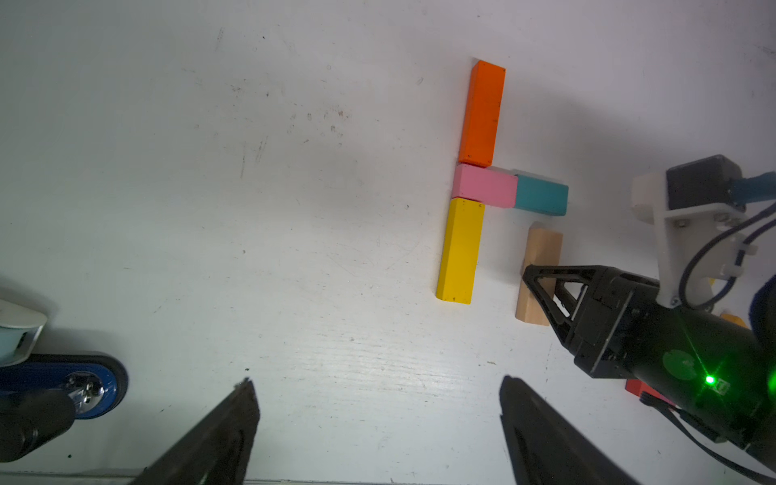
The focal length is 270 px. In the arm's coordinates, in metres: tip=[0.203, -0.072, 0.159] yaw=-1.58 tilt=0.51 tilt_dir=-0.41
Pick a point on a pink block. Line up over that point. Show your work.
Pink block: at (486, 186)
Where the gripper would land: (349, 300)
Offset right in the picture ≈ 0.125 m
Offset up in the picture ≈ 0.096 m
Picture right, in the arm's axes = (cos(yaw), sin(yaw)) = (cos(-1.58), sin(-1.58)) = (-0.009, -1.000)
Picture up, in the arm's axes = (-sin(yaw), cos(yaw)) = (1.000, -0.009)
Move = offset right × picture right + offset up × picture up = 0.125 × (-0.009, -1.000) + 0.096 × (1.000, -0.009) = (0.095, -0.126) m
New position = tip + move = (0.203, -0.072) + (0.095, -0.126) = (0.298, -0.198) m
Length of the move = √(0.095² + (-0.126)²) = 0.158 m
Lined up before the move (within 0.02 m)? 0.158 ≥ 0.02, so no
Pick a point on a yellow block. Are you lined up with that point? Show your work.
Yellow block: at (467, 211)
Where the gripper would land: (349, 300)
Offset right in the picture ≈ 0.105 m
Offset up in the picture ≈ 0.074 m
Picture right, in the arm's axes = (cos(yaw), sin(yaw)) = (cos(-1.58), sin(-1.58)) = (-0.009, -1.000)
Picture up, in the arm's axes = (-sin(yaw), cos(yaw)) = (1.000, -0.009)
Move = offset right × picture right + offset up × picture up = 0.105 × (-0.009, -1.000) + 0.074 × (1.000, -0.009) = (0.073, -0.106) m
New position = tip + move = (0.203, -0.072) + (0.073, -0.106) = (0.276, -0.178) m
Length of the move = √(0.073² + (-0.106)²) = 0.129 m
Lined up (within 0.02 m)? 0.129 ≥ 0.02, so no
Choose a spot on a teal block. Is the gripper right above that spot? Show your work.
Teal block: at (542, 196)
Where the gripper would land: (349, 300)
Offset right in the picture ≈ 0.186 m
Offset up in the picture ≈ 0.089 m
Picture right, in the arm's axes = (cos(yaw), sin(yaw)) = (cos(-1.58), sin(-1.58)) = (-0.009, -1.000)
Picture up, in the arm's axes = (-sin(yaw), cos(yaw)) = (1.000, -0.009)
Move = offset right × picture right + offset up × picture up = 0.186 × (-0.009, -1.000) + 0.089 × (1.000, -0.009) = (0.087, -0.187) m
New position = tip + move = (0.203, -0.072) + (0.087, -0.187) = (0.290, -0.259) m
Length of the move = √(0.087² + (-0.187)²) = 0.206 m
Lined up (within 0.02 m)? 0.206 ≥ 0.02, so no
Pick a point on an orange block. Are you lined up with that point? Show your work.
Orange block: at (486, 83)
Where the gripper would land: (349, 300)
Offset right in the picture ≈ 0.125 m
Offset up in the picture ≈ 0.184 m
Picture right, in the arm's axes = (cos(yaw), sin(yaw)) = (cos(-1.58), sin(-1.58)) = (-0.009, -1.000)
Picture up, in the arm's axes = (-sin(yaw), cos(yaw)) = (1.000, -0.009)
Move = offset right × picture right + offset up × picture up = 0.125 × (-0.009, -1.000) + 0.184 × (1.000, -0.009) = (0.183, -0.127) m
New position = tip + move = (0.203, -0.072) + (0.183, -0.127) = (0.386, -0.199) m
Length of the move = √(0.183² + (-0.127)²) = 0.223 m
Lined up (within 0.02 m)? 0.223 ≥ 0.02, so no
